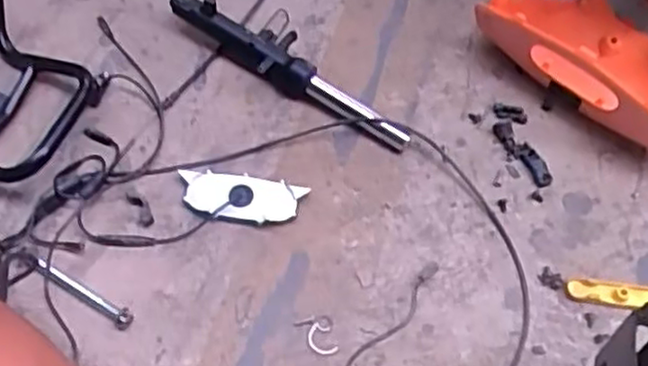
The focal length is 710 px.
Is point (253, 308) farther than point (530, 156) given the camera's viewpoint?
No

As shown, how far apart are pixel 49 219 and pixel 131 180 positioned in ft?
0.343

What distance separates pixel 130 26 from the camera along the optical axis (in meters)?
1.003

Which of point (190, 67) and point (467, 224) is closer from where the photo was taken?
point (467, 224)

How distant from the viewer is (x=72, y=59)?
3.008 ft

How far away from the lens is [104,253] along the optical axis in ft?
2.694

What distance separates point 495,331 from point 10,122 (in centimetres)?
65.4

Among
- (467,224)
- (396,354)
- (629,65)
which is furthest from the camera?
(629,65)

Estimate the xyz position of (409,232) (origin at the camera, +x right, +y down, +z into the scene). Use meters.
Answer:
(0.104, 0.059, 0.865)

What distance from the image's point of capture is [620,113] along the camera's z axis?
2.871ft

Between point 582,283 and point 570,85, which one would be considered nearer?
point 582,283

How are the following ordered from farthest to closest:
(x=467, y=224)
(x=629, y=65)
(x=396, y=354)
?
1. (x=629, y=65)
2. (x=467, y=224)
3. (x=396, y=354)

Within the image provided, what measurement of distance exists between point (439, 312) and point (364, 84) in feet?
1.103

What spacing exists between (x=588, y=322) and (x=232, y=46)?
0.572m

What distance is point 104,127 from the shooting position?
0.899m

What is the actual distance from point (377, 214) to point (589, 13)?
1.420 ft

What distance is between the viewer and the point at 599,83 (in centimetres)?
90.9

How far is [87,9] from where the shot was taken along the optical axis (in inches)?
39.51

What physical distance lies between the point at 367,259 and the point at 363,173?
0.386ft

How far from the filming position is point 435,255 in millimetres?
841

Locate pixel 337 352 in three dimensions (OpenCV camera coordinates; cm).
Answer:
(1.5, 18.3, 77.9)

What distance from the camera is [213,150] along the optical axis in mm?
906

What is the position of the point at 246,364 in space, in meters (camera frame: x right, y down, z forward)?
(-0.084, 0.194, 0.765)
